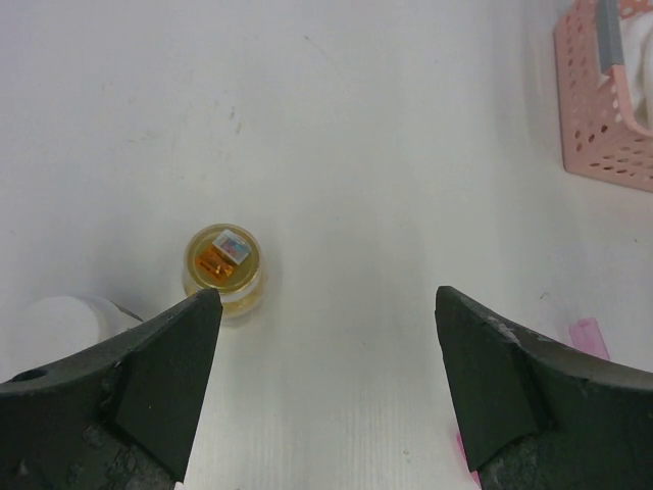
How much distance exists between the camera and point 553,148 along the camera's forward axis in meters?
0.396

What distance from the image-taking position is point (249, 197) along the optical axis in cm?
31.7

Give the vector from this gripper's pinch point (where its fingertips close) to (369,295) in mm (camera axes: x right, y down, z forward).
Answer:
(31, 21, 162)

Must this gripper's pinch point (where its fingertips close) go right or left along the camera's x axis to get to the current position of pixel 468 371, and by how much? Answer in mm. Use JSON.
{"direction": "right", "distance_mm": 41}

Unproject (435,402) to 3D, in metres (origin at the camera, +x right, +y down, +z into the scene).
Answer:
(0.076, 0.118, 0.295)

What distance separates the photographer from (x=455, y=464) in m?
0.284

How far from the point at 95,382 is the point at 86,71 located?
1.127ft

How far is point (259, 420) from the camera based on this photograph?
269 mm

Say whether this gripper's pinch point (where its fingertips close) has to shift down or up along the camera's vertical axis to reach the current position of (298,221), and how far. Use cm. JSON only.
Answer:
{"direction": "up", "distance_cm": 3.8}

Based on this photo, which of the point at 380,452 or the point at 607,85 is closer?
the point at 380,452

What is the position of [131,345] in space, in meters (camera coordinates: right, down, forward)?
(-0.047, 0.023, 0.091)

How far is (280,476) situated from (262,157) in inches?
9.32

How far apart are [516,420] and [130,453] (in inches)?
3.23

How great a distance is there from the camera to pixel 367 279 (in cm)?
31.5

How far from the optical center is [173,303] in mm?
281

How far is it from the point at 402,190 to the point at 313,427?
0.661 ft

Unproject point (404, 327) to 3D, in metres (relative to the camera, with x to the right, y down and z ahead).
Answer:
(0.056, 0.064, 0.309)

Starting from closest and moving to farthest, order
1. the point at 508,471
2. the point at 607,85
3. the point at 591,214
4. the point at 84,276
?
the point at 508,471 → the point at 84,276 → the point at 607,85 → the point at 591,214

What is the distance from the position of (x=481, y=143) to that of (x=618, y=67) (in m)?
0.121

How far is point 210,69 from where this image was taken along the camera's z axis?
1.141 feet

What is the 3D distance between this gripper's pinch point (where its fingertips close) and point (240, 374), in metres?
0.157

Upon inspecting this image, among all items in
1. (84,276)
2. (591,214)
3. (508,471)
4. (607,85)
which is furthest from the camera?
(591,214)

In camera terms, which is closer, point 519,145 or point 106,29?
point 106,29

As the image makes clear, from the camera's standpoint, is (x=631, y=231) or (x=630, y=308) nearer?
(x=630, y=308)

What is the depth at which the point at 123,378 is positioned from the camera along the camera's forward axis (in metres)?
0.080

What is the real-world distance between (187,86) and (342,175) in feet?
0.501

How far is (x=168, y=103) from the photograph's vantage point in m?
0.329
